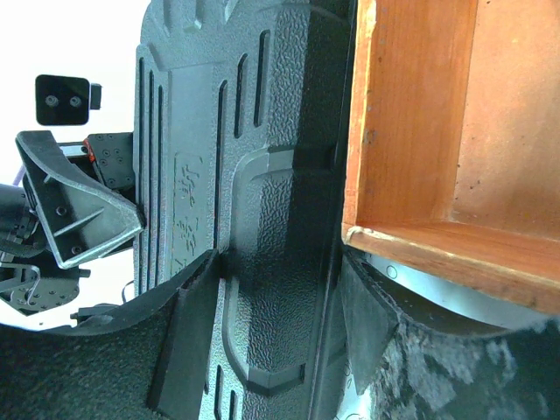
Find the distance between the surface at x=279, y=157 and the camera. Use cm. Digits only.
12

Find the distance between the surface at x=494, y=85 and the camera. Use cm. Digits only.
11

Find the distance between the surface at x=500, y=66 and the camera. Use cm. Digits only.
11

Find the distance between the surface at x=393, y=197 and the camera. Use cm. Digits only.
11

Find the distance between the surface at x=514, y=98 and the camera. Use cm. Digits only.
10

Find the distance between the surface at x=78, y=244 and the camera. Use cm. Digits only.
24

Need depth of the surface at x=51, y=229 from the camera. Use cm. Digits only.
23

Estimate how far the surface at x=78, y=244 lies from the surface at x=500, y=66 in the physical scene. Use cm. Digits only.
26

